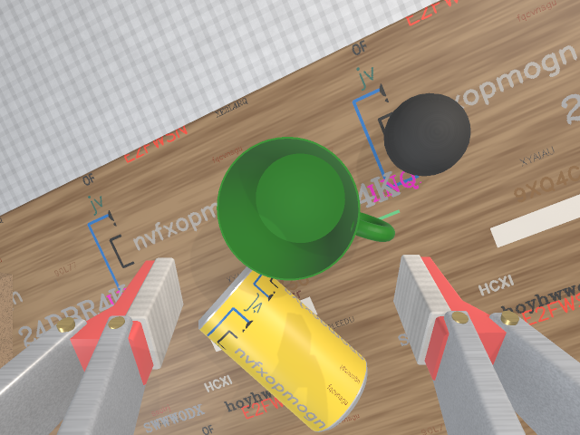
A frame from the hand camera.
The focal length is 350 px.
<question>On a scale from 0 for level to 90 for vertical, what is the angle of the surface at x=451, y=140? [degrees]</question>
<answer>23°.</answer>
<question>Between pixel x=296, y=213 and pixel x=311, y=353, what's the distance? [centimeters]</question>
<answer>10.8cm.</answer>
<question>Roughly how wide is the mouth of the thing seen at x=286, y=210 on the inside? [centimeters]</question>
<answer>8.0cm.</answer>
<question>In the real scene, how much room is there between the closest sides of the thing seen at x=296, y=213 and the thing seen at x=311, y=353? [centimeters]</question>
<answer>1.9cm.</answer>
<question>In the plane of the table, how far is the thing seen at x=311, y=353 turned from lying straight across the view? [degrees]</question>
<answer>41°.</answer>
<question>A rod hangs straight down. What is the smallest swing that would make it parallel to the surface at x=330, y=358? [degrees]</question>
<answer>40°.</answer>
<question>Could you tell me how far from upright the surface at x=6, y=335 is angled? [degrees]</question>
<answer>0°.</answer>
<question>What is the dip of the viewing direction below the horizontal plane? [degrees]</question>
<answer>80°.</answer>
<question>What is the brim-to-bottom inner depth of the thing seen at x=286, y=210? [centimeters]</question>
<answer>8.7cm.</answer>
